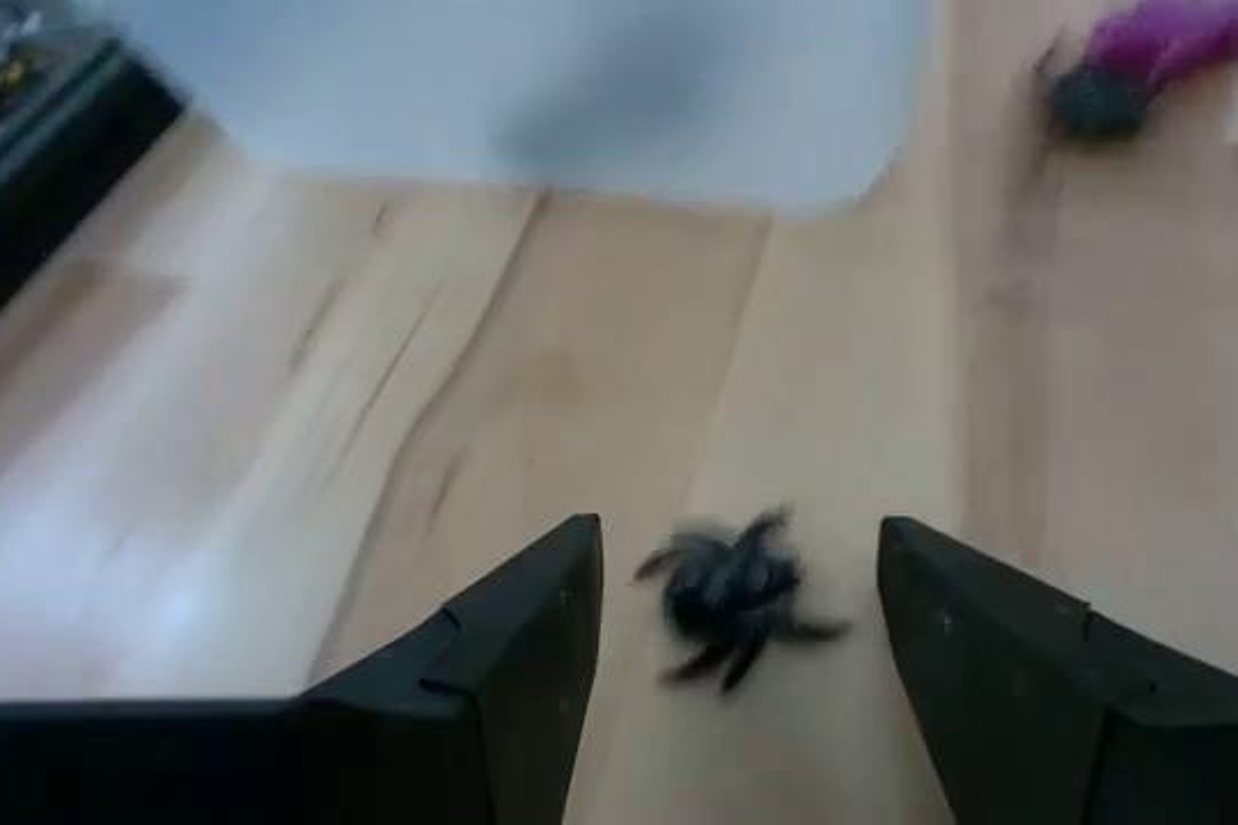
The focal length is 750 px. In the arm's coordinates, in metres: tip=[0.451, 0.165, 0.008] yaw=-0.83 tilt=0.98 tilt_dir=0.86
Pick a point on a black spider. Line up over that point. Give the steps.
Black spider: pixel (732, 583)
Going straight down, the gripper lands at: (749, 570)
Offset right in the picture ≈ -0.003 m
Offset up in the picture ≈ -0.002 m
Picture right, in the arm's axes = (cos(yaw), sin(yaw)) = (cos(-0.83), sin(-0.83)) = (0.675, -0.738)
Picture up, in the arm's axes = (-sin(yaw), cos(yaw)) = (0.738, 0.675)
Move = offset right * picture right + offset up * picture up = -0.003 * (0.675, -0.738) + (-0.002) * (0.738, 0.675) = (-0.004, 0.001) m
New position = tip + move = (0.451, 0.165) + (-0.004, 0.001) = (0.447, 0.166) m
Distance to move = sqrt((-0.004)^2 + 0.001^2) = 0.004 m
Already lined up (within 0.02 m)? 0.004 < 0.02, so yes
